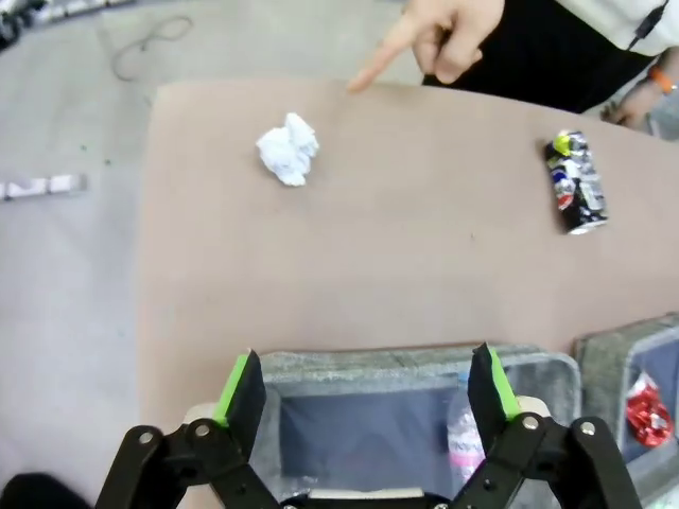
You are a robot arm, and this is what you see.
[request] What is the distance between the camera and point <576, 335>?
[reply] 37.2 centimetres
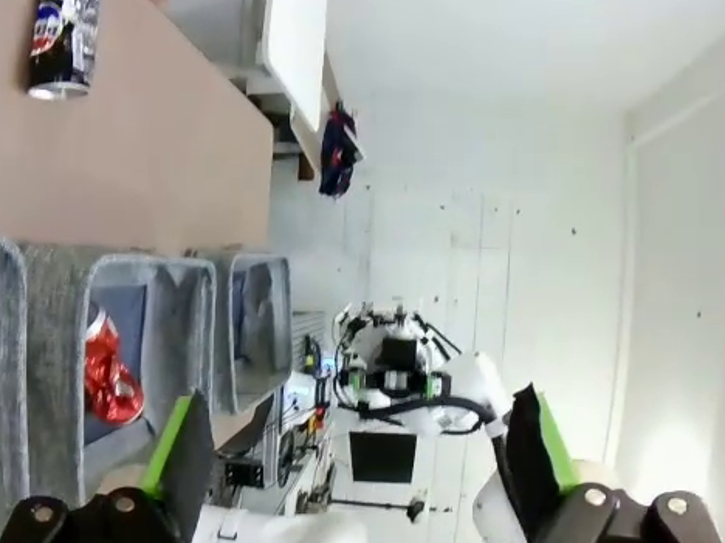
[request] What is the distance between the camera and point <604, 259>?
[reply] 360.2 centimetres
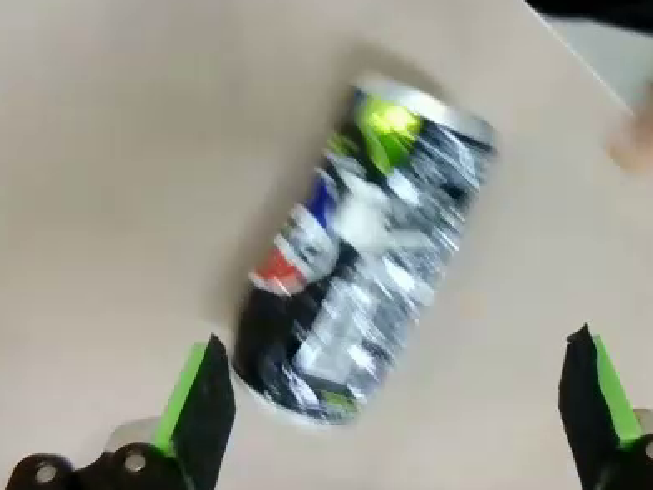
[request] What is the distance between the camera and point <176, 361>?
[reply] 23.0 centimetres
